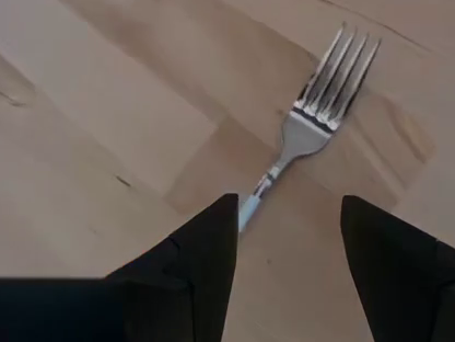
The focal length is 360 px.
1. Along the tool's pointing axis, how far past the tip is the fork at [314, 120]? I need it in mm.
48
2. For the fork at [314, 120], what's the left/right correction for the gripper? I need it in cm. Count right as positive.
+1.1
